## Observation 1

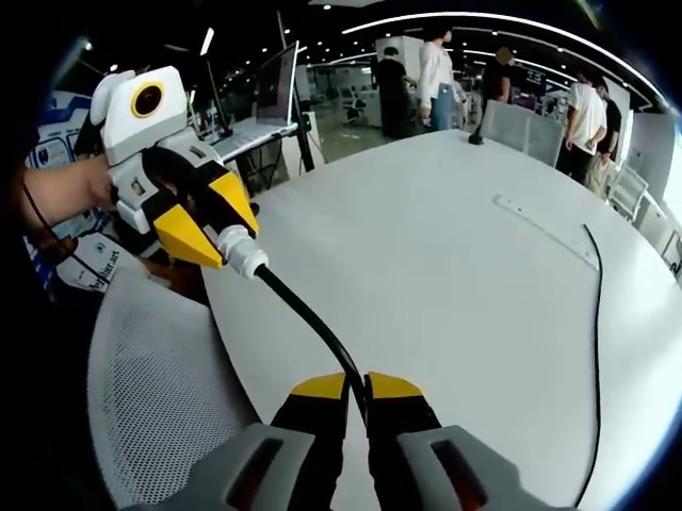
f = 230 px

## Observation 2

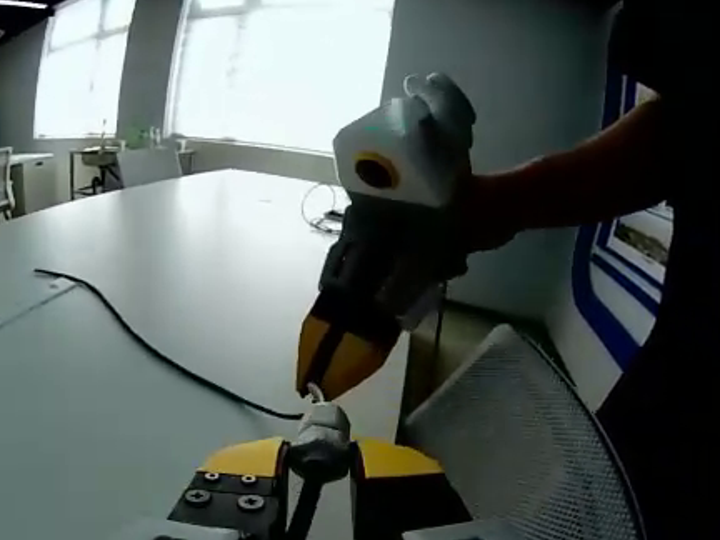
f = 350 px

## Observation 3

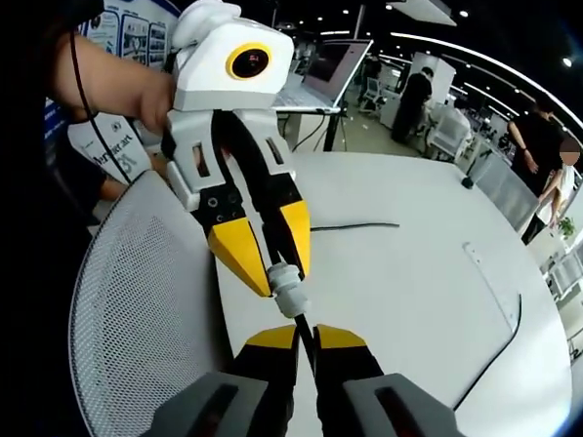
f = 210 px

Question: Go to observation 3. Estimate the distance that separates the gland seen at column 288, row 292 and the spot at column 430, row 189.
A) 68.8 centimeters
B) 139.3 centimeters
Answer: A) 68.8 centimeters

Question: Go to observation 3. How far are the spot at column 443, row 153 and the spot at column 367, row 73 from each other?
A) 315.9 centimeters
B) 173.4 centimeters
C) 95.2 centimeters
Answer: A) 315.9 centimeters

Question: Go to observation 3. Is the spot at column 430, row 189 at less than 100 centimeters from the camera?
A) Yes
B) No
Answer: A) Yes

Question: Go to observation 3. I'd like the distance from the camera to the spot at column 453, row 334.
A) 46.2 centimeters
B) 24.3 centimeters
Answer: B) 24.3 centimeters

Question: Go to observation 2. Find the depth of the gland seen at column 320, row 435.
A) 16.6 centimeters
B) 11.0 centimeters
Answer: B) 11.0 centimeters

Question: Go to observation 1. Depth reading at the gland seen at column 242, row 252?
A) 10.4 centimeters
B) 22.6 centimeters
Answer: A) 10.4 centimeters

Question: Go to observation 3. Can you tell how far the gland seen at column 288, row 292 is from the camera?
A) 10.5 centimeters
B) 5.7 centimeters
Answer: A) 10.5 centimeters

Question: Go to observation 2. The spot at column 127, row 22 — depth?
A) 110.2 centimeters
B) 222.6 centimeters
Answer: B) 222.6 centimeters

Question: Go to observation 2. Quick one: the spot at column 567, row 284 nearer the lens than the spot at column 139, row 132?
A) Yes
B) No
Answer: A) Yes

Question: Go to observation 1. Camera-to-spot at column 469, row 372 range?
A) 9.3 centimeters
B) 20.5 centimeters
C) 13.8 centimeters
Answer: B) 20.5 centimeters

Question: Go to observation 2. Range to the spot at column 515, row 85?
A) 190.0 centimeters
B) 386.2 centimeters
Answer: A) 190.0 centimeters

